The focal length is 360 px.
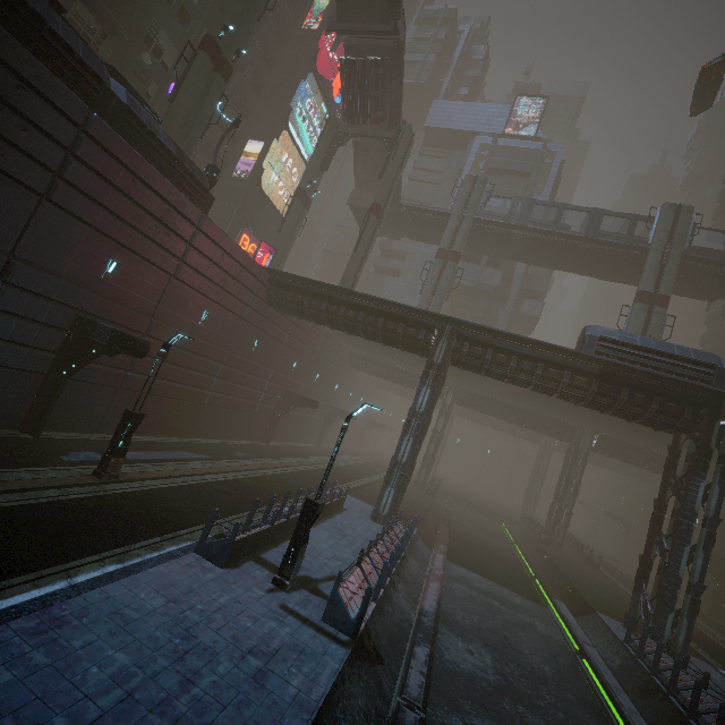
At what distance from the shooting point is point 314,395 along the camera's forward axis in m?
38.0

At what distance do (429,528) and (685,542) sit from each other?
14.8 m

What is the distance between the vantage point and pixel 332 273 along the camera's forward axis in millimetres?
64000

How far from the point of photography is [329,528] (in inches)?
643

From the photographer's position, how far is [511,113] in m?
52.4

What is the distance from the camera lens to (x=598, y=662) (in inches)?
557

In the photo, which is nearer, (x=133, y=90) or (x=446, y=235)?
(x=133, y=90)

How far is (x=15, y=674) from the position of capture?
528cm

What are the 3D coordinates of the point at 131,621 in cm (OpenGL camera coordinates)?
(-447, -502, -703)

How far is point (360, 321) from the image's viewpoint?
22594 millimetres

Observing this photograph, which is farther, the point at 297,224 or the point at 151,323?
the point at 297,224

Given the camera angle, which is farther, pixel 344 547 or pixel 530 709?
pixel 344 547

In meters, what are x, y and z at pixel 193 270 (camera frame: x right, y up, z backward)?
(-9.02, 4.92, -19.31)

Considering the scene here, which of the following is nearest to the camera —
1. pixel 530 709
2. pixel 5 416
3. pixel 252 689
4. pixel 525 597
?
pixel 252 689

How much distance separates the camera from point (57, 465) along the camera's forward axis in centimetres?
1234

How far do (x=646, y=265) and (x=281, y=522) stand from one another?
33.3 meters

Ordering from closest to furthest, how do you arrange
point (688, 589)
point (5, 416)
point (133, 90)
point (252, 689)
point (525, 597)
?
point (252, 689), point (5, 416), point (688, 589), point (133, 90), point (525, 597)

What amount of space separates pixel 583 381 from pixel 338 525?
14.4 m

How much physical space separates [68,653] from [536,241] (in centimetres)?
3894

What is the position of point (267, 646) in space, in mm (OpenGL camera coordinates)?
(-2022, -6067, -7750)

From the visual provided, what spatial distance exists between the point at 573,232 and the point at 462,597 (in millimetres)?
31586

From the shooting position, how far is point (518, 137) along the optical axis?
5069 centimetres

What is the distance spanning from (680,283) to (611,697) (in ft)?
110
